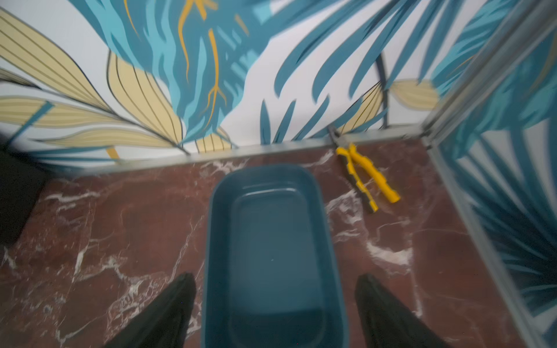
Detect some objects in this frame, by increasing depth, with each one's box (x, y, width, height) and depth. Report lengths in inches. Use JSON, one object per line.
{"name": "blue plastic tray", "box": [202, 165, 146, 183], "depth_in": 11.8}
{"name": "yellow pliers", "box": [328, 125, 72, 87], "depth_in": 14.3}

